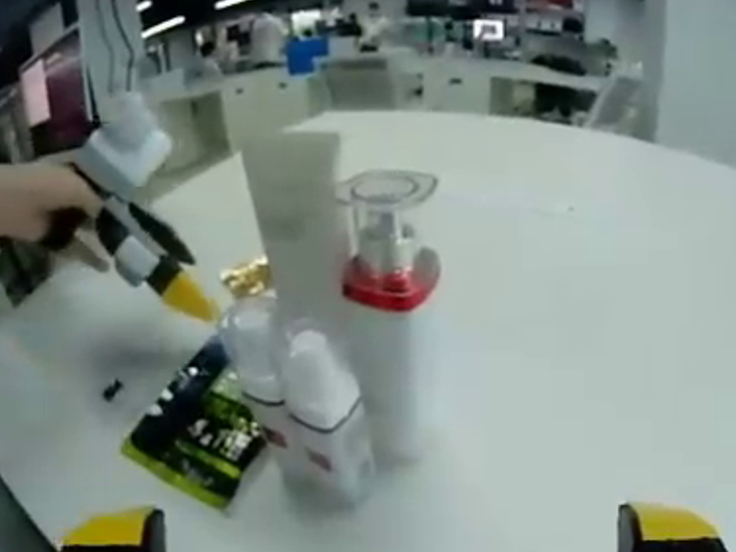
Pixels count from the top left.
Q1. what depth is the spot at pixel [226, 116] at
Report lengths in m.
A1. 2.835

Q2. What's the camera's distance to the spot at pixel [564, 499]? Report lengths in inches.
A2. 7.8

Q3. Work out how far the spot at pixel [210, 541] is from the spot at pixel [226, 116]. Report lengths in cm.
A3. 311.9

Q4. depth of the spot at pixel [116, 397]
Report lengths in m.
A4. 0.306

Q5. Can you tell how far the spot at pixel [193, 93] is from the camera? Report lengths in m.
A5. 2.847

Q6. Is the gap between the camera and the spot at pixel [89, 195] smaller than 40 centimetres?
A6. yes

